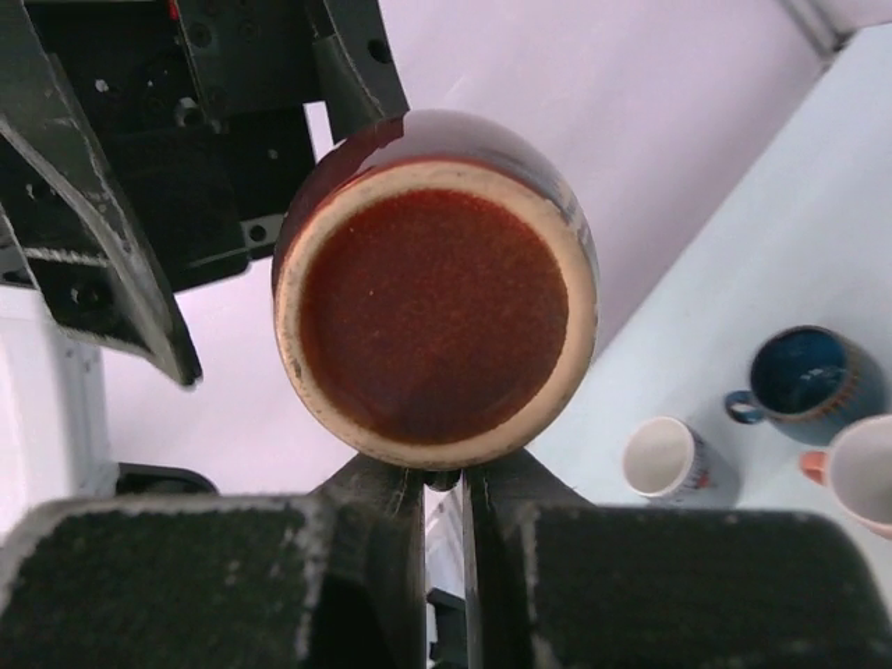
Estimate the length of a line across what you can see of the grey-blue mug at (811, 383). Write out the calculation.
Real size ~ 8.4 cm
Endpoints: (794, 438), (828, 330)
Size in the image = sqrt((828 - 794)**2 + (438 - 330)**2) = 113 px
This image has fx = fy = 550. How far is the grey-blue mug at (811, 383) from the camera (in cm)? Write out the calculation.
Distance from the camera = focal length * real size / size in the image = 550 * 8.4 / 113 = 40.9 cm
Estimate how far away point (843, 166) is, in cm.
52.9
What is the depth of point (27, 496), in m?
0.299
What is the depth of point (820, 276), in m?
0.492
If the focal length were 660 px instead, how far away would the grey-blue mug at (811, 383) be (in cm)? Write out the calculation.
Distance from the camera = focal length * real size / size in the image = 660 * 8.4 / 113 = 49.1 cm
